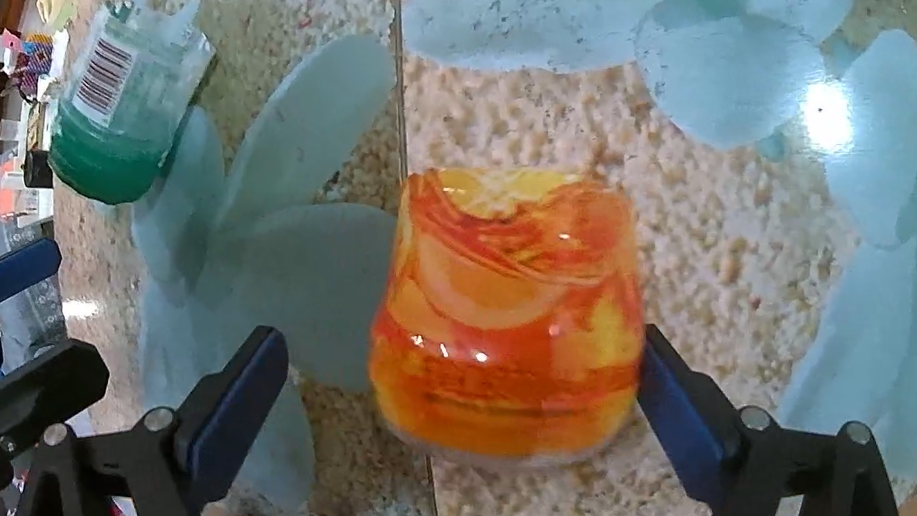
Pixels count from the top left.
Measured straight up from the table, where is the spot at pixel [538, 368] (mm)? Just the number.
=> 59
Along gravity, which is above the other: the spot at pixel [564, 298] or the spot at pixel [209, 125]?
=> spot at pixel [564, 298]
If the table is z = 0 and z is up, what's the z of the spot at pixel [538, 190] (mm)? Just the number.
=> 52
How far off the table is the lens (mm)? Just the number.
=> 130
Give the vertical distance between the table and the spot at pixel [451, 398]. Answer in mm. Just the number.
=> 63
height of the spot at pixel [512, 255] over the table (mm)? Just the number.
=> 57
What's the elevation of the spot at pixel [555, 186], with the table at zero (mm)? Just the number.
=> 50
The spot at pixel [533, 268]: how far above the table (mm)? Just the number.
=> 57
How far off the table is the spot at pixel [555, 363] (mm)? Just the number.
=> 58
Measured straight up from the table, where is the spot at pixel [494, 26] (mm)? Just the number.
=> 0
